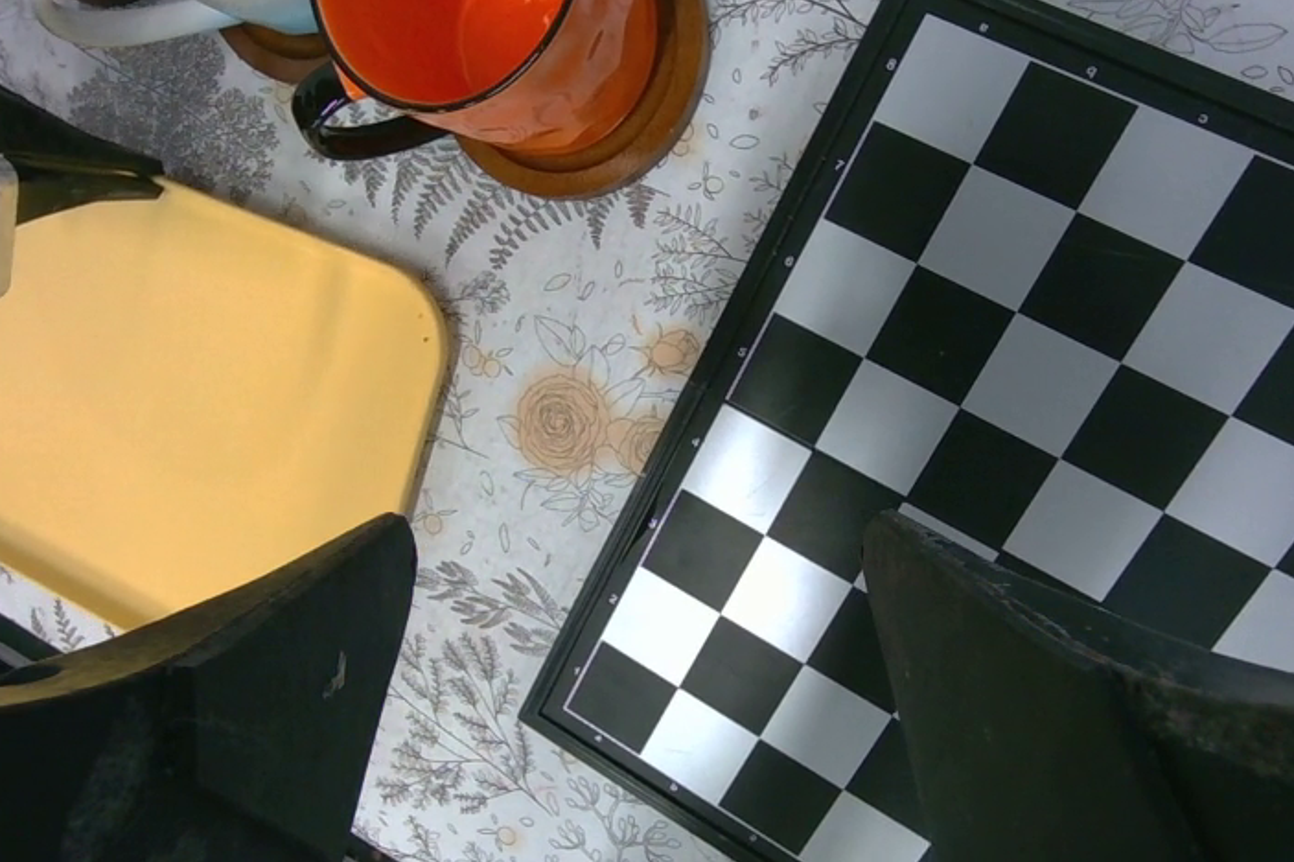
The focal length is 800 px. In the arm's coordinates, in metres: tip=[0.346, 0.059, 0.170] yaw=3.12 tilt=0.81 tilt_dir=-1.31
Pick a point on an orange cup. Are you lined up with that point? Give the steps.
Orange cup: at (545, 96)
Going straight down, the gripper lands at: (754, 440)
Offset right in the picture ≈ -0.054 m
Offset up in the picture ≈ 0.108 m
Picture right, in the arm's axes = (cos(yaw), sin(yaw)) = (cos(3.12), sin(3.12)) = (-1.000, 0.022)
Picture up, in the arm's axes = (-sin(yaw), cos(yaw)) = (-0.022, -1.000)
Move = offset right × picture right + offset up × picture up = -0.054 × (-1.000, 0.022) + 0.108 × (-0.022, -1.000) = (0.052, -0.109) m
New position = tip + move = (0.346, 0.059) + (0.052, -0.109) = (0.398, -0.050) m
Length of the move = √(0.052² + (-0.109)²) = 0.121 m
Lined up (within 0.02 m)? 0.121 ≥ 0.02, so no
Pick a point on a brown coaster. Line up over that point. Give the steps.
Brown coaster: at (567, 175)
Going straight down, the gripper lands at: (754, 440)
Offset right in the picture ≈ -0.074 m
Offset up in the picture ≈ 0.099 m
Picture right, in the arm's axes = (cos(yaw), sin(yaw)) = (cos(3.12), sin(3.12)) = (-1.000, 0.022)
Picture up, in the arm's axes = (-sin(yaw), cos(yaw)) = (-0.022, -1.000)
Move = offset right × picture right + offset up × picture up = -0.074 × (-1.000, 0.022) + 0.099 × (-0.022, -1.000) = (0.072, -0.101) m
New position = tip + move = (0.346, 0.059) + (0.072, -0.101) = (0.418, -0.042) m
Length of the move = √(0.072² + (-0.101)²) = 0.124 m
Lined up before the move (within 0.02 m)? 0.124 ≥ 0.02, so no
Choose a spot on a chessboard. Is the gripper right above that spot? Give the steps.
Chessboard: at (1061, 349)
Going straight down, the gripper lands at: (754, 440)
Offset right in the picture ≈ 0.099 m
Offset up in the picture ≈ 0.033 m
Picture right, in the arm's axes = (cos(yaw), sin(yaw)) = (cos(3.12), sin(3.12)) = (-1.000, 0.022)
Picture up, in the arm's axes = (-sin(yaw), cos(yaw)) = (-0.022, -1.000)
Move = offset right × picture right + offset up × picture up = 0.099 × (-1.000, 0.022) + 0.033 × (-0.022, -1.000) = (-0.100, -0.031) m
New position = tip + move = (0.346, 0.059) + (-0.100, -0.031) = (0.246, 0.028) m
Length of the move = √((-0.100)² + (-0.031)²) = 0.105 m
Lined up (within 0.02 m)? 0.105 ≥ 0.02, so no
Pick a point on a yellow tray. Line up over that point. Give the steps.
Yellow tray: at (155, 419)
Going straight down, the gripper lands at: (754, 440)
Offset right in the picture ≈ -0.297 m
Offset up in the picture ≈ 0.001 m
Picture right, in the arm's axes = (cos(yaw), sin(yaw)) = (cos(3.12), sin(3.12)) = (-1.000, 0.022)
Picture up, in the arm's axes = (-sin(yaw), cos(yaw)) = (-0.022, -1.000)
Move = offset right × picture right + offset up × picture up = -0.297 × (-1.000, 0.022) + 0.001 × (-0.022, -1.000) = (0.297, -0.008) m
New position = tip + move = (0.346, 0.059) + (0.297, -0.008) = (0.643, 0.051) m
Length of the move = √(0.297² + (-0.008)²) = 0.297 m
Lined up before the move (within 0.02 m)? 0.297 ≥ 0.02, so no
